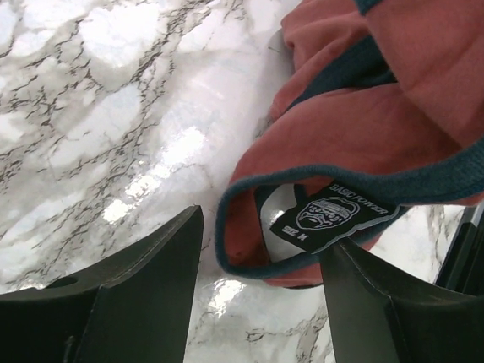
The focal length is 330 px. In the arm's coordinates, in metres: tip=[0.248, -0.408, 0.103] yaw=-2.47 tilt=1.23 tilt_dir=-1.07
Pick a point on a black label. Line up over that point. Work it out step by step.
Black label: pixel (329, 214)
Where the gripper would land: (221, 246)
Offset right in the image ≈ 0.015 m
Offset up in the image ≈ 0.002 m
Image right, in the arm's axes = (cos(yaw), sin(yaw)) = (cos(-2.47), sin(-2.47)) = (-0.783, -0.622)
Image up, in the arm's axes = (-sin(yaw), cos(yaw)) = (0.622, -0.783)
Move = offset right × image right + offset up × image up = 0.015 × (-0.783, -0.622) + 0.002 × (0.622, -0.783) = (-0.011, -0.011) m
Target = tip + move = (0.248, -0.408) + (-0.011, -0.011) = (0.237, -0.419) m
Length of the move = √((-0.011)² + (-0.011)²) = 0.016 m
Lined up before moving (within 0.02 m)? 0.016 < 0.02, so yes
